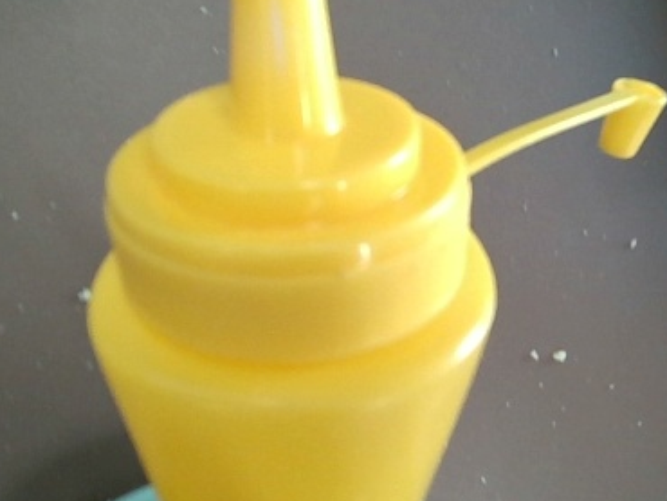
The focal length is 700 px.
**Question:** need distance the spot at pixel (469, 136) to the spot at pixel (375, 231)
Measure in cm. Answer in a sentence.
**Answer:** A straight line from the spot at pixel (469, 136) to the spot at pixel (375, 231) would be 29.7 cm long.

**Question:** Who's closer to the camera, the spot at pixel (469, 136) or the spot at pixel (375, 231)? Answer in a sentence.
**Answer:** Between the spot at pixel (469, 136) and the spot at pixel (375, 231), the one that comes first in depth is the spot at pixel (375, 231).

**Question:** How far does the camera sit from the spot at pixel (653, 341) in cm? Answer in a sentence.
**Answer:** The spot at pixel (653, 341) appears at a camera distance of 40.7 cm.

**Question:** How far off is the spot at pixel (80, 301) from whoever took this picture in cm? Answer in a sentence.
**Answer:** The spot at pixel (80, 301) has a depth from the camera of 29.9 cm.

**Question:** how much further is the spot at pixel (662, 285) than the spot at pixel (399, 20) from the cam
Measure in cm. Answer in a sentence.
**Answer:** The depth of the spot at pixel (662, 285) minus the depth of the spot at pixel (399, 20) comes out to 7.5 cm.

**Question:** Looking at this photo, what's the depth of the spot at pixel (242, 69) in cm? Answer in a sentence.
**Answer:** The z-distance from the camera to the spot at pixel (242, 69) is 6.6 cm.

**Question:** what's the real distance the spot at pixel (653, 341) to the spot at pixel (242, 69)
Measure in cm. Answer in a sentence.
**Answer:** In the real scene, the spot at pixel (653, 341) and the spot at pixel (242, 69) are separated by 40.3 cm, point to point.

